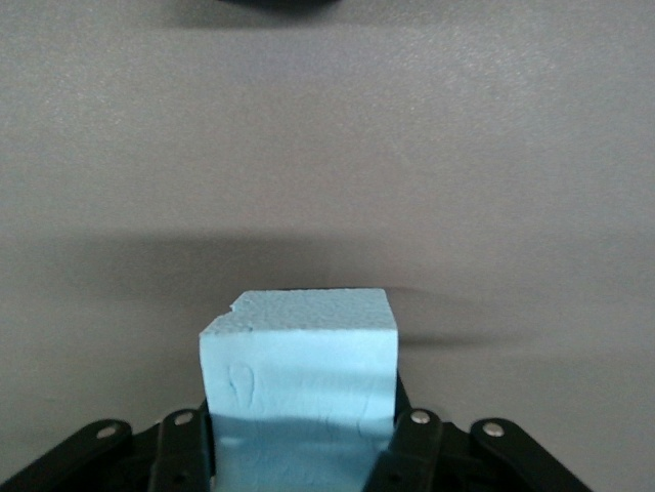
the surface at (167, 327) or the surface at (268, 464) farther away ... The surface at (167, 327).
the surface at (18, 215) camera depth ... 18.5 centimeters.
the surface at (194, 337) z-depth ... 19.4 centimeters.
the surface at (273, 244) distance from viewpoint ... 18.4 centimeters.
